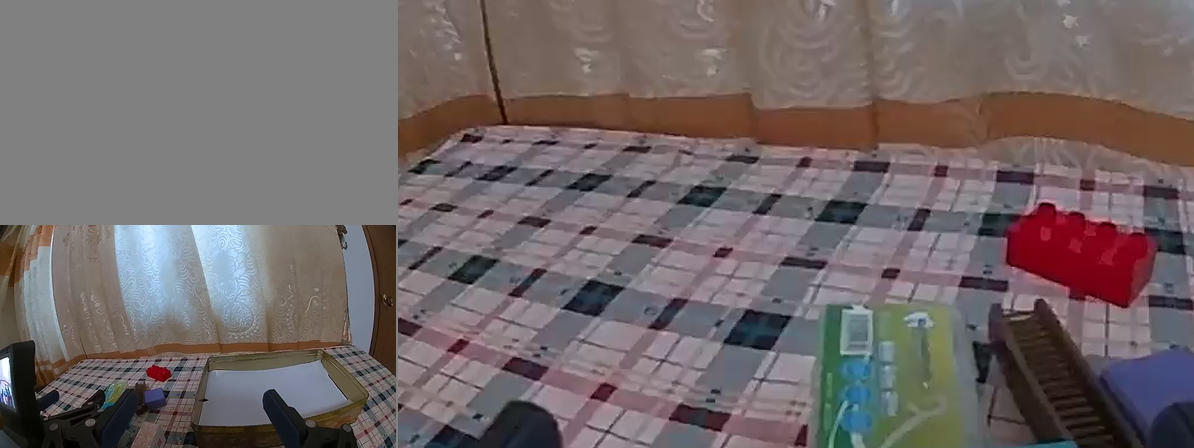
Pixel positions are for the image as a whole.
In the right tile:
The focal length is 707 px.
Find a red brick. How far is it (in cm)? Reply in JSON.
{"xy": [1080, 249], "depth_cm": 29.6}
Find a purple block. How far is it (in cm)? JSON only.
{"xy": [1169, 386], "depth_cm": 21.2}
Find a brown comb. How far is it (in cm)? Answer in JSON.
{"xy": [1063, 398], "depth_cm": 22.0}
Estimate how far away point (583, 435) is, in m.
0.228
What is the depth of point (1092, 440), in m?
0.200
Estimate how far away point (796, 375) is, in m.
0.255
